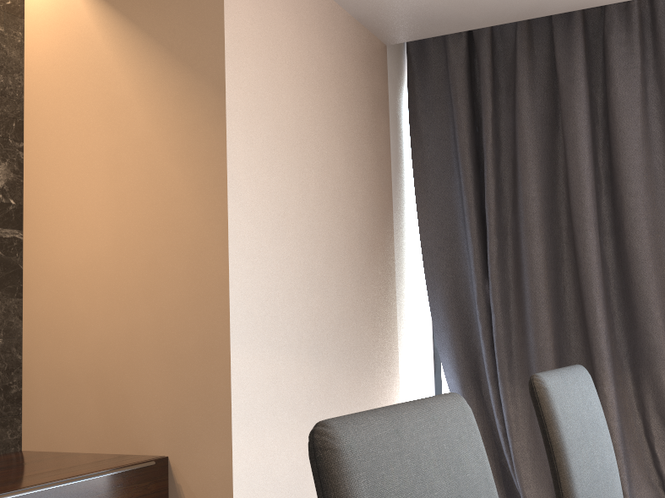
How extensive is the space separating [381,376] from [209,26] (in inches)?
65.6

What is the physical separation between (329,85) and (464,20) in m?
0.78

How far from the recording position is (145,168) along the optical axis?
2.68 m

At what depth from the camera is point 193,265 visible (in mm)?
2524

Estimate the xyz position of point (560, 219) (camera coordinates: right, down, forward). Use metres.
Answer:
(1.12, -0.15, 3.54)

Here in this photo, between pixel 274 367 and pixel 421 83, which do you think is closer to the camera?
pixel 274 367

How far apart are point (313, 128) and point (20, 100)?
1.10 m

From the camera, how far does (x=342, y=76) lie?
329cm

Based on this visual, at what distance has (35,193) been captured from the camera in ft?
9.75

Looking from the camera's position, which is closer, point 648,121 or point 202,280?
point 202,280

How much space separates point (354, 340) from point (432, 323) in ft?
3.11

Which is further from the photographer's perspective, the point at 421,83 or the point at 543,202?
the point at 421,83

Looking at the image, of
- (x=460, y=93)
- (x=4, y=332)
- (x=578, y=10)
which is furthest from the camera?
(x=460, y=93)

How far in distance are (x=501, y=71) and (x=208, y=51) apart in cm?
177

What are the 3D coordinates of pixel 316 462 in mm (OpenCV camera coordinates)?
(-15, 205, 715)

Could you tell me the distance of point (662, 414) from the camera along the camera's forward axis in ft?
10.4

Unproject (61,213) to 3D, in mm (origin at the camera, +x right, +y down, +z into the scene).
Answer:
(-973, -125, 2885)

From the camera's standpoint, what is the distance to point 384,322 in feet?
11.3

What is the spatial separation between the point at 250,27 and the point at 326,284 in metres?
1.00

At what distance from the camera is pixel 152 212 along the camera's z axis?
2.64 metres

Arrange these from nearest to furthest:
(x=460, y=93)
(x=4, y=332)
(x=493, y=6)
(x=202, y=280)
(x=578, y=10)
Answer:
(x=202, y=280)
(x=4, y=332)
(x=493, y=6)
(x=578, y=10)
(x=460, y=93)

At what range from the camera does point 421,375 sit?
12.5 feet

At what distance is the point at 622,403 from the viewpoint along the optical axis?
3.28m
